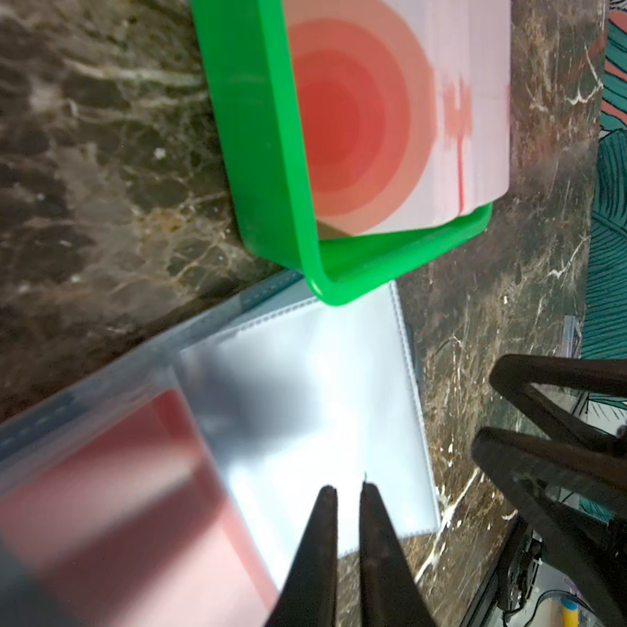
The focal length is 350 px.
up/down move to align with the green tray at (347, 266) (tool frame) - up by 2.2 inches
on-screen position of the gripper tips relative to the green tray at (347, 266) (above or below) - below
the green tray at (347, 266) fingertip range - 2.4 inches
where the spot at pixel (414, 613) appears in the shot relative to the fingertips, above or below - below
